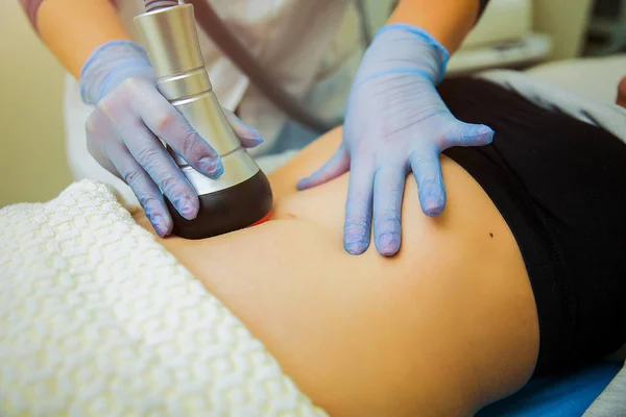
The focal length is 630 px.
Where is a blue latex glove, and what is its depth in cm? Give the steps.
Location: (394, 137)
Edges: (363, 251), (417, 28)
Span in the image = √((417 - 363)² + (251 - 28)²) = 229 px
Actual span ≈ 20.0 cm
Depth = focal length · actual span / span in the image = 630 · 20.0 / 229 = 55.0 cm
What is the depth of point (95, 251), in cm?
42.6
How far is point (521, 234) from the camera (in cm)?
48.1
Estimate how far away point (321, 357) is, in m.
0.41
